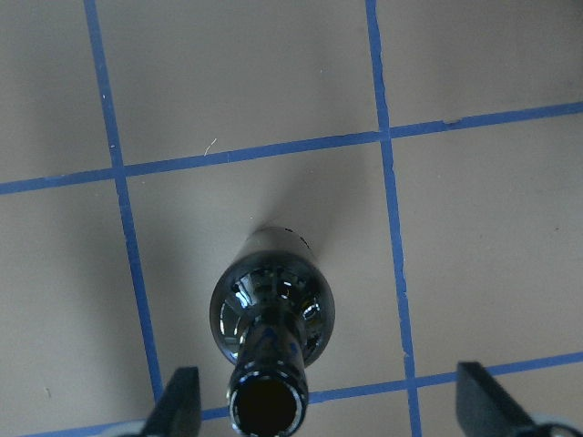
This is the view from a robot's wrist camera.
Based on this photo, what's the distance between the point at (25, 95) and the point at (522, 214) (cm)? 46.0cm
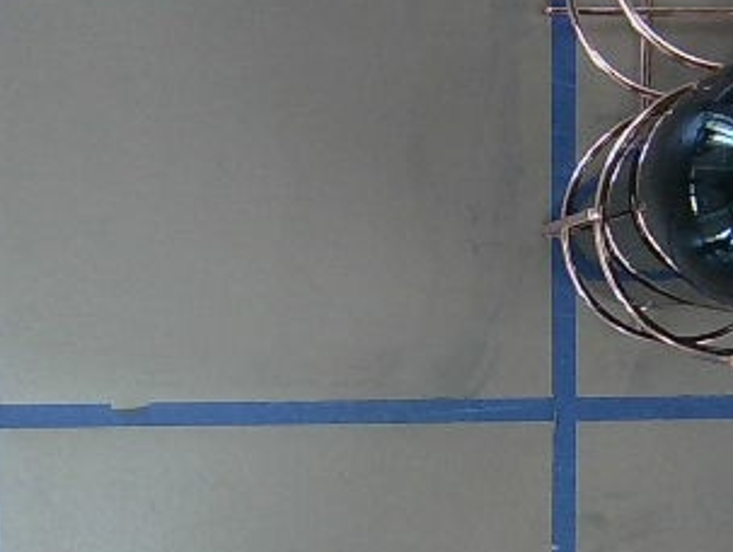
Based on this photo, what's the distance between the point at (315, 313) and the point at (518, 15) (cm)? 14.7cm
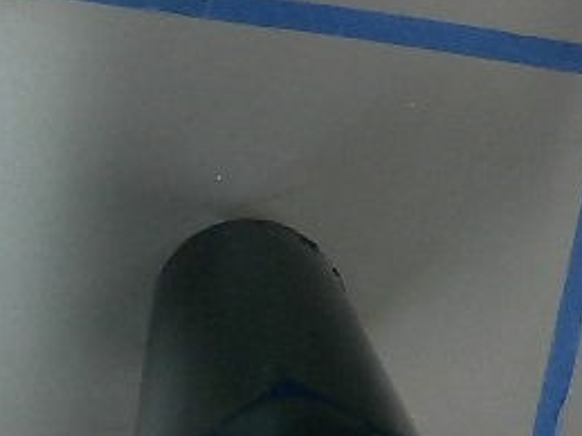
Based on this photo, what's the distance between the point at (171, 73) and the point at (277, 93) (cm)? 3.6cm
